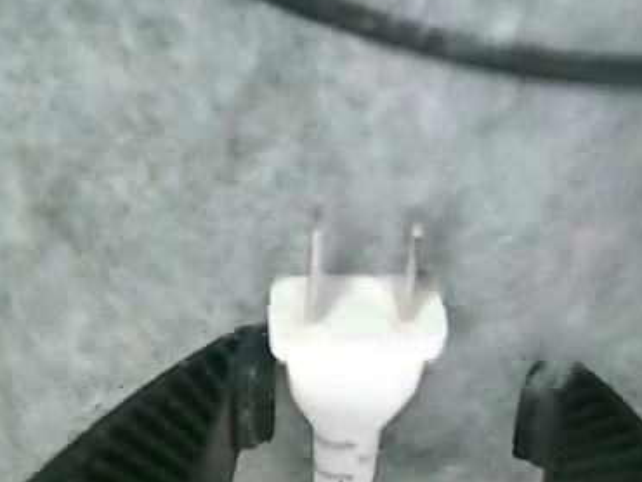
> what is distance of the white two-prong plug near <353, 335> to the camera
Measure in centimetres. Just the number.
12.1
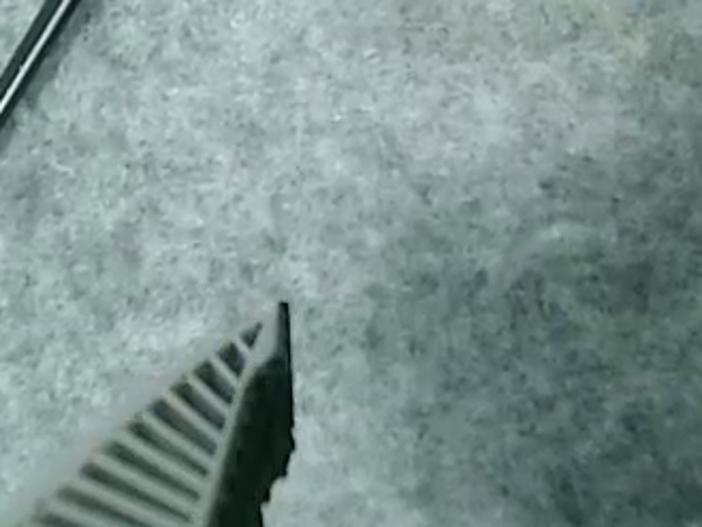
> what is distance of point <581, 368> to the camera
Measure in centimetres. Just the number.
16.3
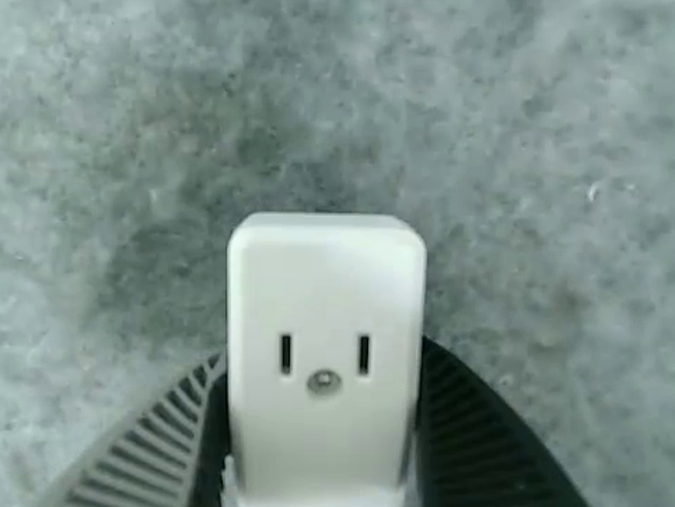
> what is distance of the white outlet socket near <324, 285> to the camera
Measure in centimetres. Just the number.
10.1
